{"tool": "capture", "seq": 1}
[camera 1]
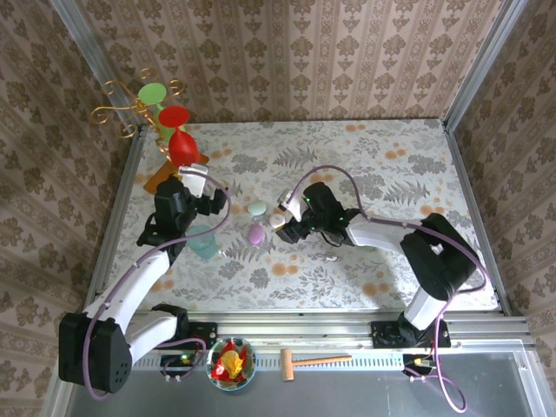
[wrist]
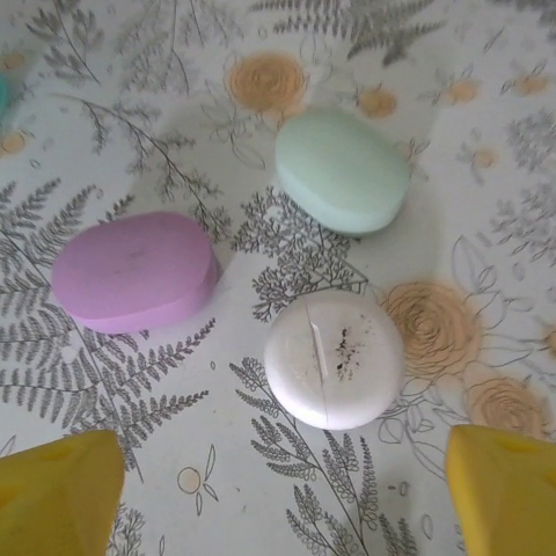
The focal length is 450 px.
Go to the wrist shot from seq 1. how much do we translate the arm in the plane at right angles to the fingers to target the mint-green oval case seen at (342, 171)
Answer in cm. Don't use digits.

Two centimetres right; three centimetres up.

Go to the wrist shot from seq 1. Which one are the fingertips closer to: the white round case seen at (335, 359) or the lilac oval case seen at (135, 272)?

The white round case.

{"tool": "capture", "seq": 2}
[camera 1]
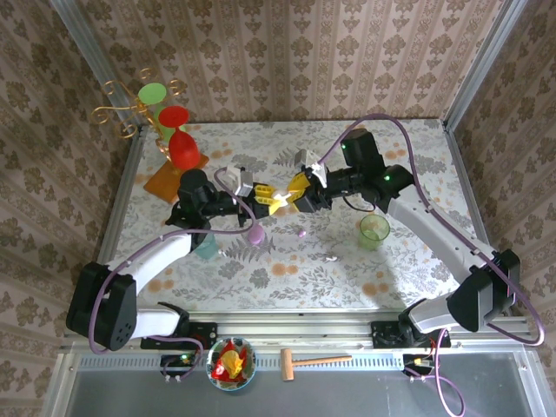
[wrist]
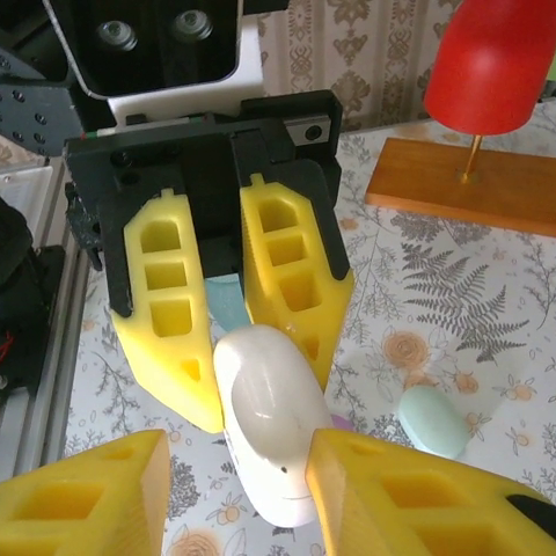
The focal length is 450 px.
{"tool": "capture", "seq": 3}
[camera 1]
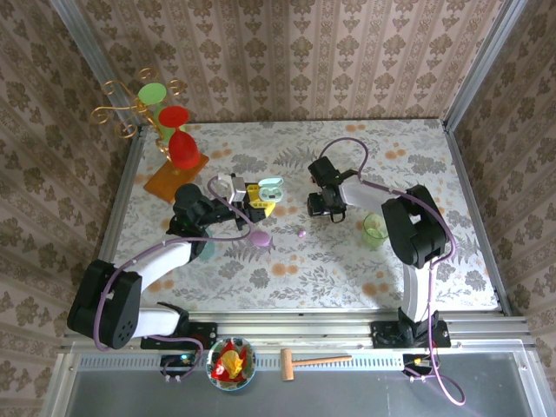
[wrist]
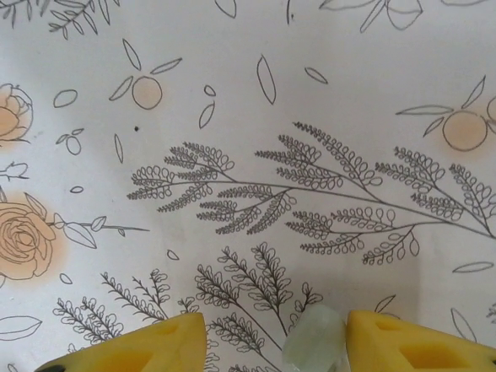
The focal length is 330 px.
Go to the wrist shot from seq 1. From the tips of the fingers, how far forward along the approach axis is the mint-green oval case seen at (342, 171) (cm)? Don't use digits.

Eleven centimetres.

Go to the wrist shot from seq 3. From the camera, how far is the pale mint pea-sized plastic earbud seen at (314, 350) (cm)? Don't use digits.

Nine centimetres.

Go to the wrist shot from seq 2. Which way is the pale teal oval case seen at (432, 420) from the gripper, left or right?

Right.

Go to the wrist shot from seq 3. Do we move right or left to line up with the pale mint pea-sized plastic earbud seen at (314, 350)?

Right.

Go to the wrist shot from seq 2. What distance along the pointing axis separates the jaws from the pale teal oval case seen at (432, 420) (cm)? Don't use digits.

Twenty centimetres.

